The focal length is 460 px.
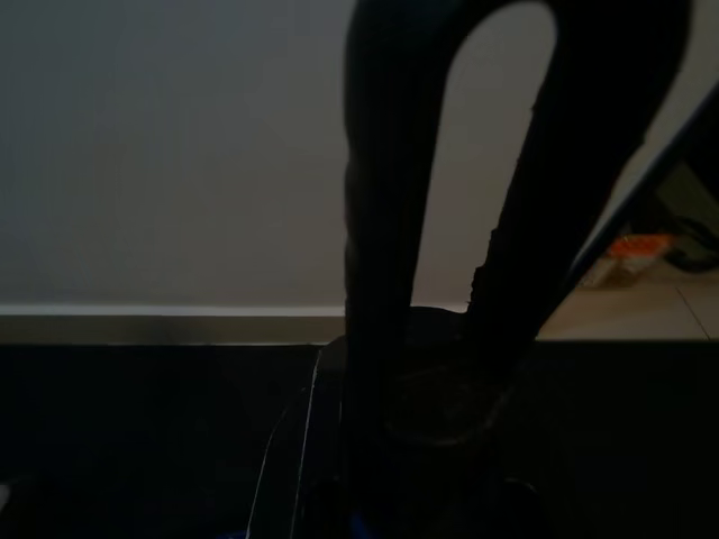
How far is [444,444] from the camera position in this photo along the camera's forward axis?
0.209ft

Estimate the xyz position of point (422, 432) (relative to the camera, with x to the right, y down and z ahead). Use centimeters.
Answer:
(0.9, 2.4, 6.4)

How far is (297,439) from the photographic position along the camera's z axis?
6.8 centimetres

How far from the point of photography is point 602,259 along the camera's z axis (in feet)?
2.931

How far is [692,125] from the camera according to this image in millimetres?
545

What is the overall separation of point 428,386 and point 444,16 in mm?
49

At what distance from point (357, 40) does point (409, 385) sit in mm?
47

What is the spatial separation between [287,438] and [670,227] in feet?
3.399

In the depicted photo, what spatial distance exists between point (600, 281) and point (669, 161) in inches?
16.01

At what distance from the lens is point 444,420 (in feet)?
0.212

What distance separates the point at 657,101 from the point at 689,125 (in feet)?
2.050

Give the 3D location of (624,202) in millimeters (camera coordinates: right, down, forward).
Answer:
(369, -85, 637)

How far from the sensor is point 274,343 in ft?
2.694

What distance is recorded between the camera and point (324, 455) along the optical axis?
0.064m

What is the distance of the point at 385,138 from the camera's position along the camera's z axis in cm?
5.1

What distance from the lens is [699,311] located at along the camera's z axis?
956mm

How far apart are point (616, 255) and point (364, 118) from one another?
976 millimetres

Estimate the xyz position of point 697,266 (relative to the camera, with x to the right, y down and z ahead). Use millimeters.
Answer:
(751, 8, 1015)
